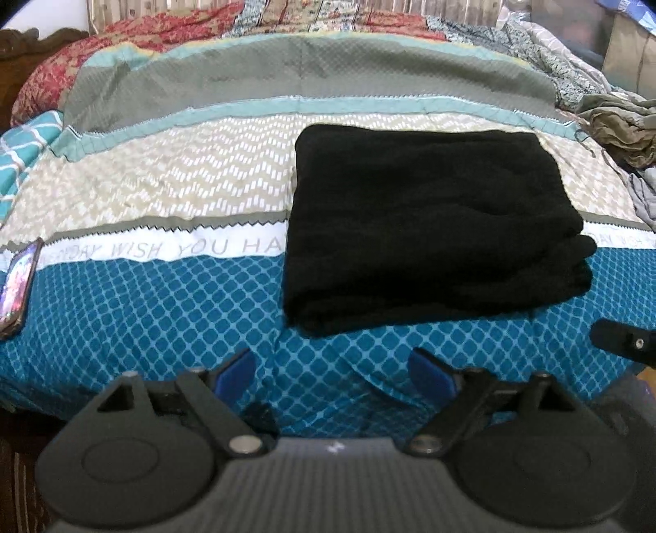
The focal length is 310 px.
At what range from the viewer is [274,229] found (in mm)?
268

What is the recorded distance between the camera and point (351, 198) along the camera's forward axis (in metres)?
0.226

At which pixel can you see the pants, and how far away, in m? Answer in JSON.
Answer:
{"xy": [430, 229], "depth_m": 0.187}

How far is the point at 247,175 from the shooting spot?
330 mm

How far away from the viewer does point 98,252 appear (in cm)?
24.9

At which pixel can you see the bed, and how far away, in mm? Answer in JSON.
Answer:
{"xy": [143, 294], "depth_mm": 218}

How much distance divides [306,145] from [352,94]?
1.134ft

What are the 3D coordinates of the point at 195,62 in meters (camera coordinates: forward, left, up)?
(0.535, 0.337, 0.528)

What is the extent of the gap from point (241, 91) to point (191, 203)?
1.280ft

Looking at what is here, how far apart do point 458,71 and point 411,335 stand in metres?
0.682

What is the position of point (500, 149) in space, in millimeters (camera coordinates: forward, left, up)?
(242, -156, 128)

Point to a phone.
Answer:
[19, 284]

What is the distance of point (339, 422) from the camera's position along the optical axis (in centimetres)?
20.6

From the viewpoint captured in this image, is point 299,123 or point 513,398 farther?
point 299,123

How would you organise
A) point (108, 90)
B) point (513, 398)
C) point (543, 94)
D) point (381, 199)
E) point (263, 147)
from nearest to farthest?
point (513, 398) < point (381, 199) < point (263, 147) < point (108, 90) < point (543, 94)

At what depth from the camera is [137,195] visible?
1.013 feet

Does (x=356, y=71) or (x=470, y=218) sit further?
(x=356, y=71)

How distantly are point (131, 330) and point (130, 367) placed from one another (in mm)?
29

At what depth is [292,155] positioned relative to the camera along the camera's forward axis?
360mm

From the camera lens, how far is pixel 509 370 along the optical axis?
19.2 centimetres
